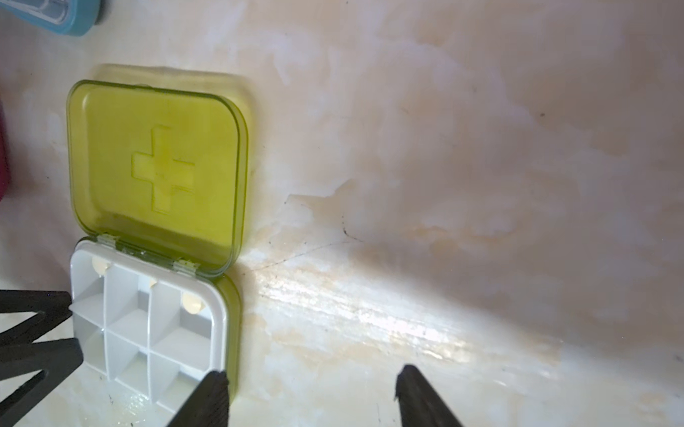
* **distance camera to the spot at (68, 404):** 214mm.
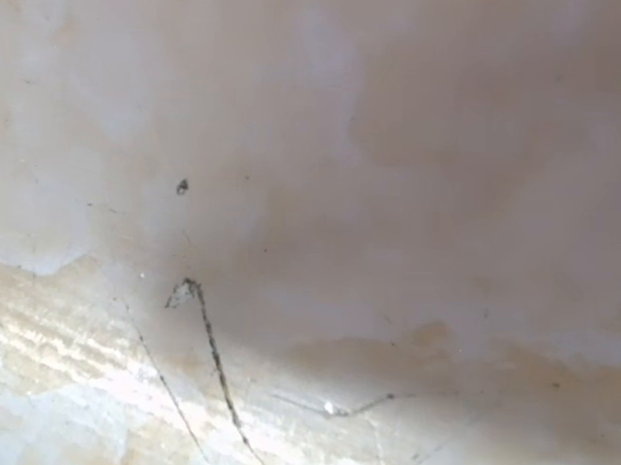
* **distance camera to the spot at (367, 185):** 126mm.
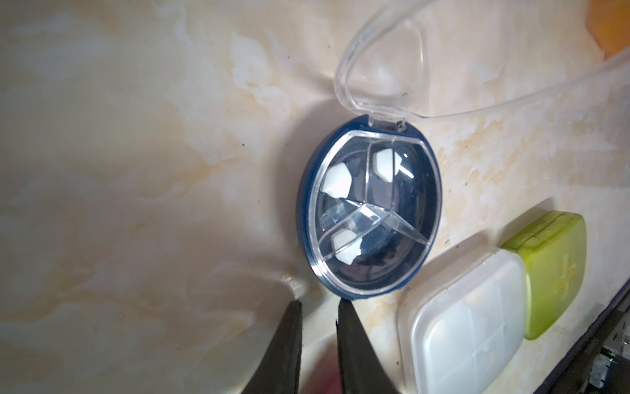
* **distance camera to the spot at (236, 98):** 79mm.
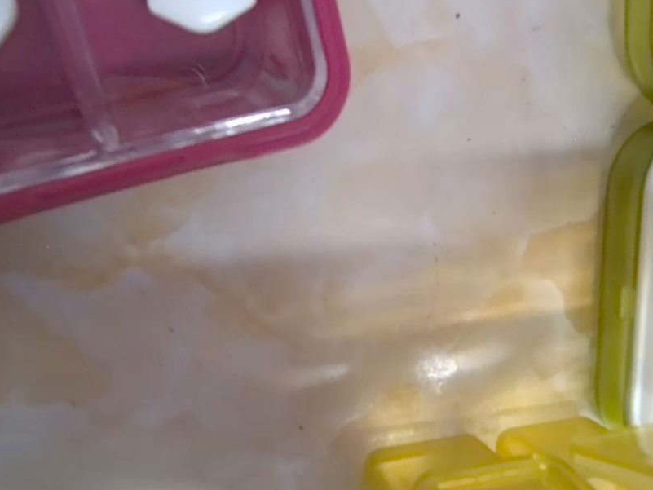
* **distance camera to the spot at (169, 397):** 92mm.
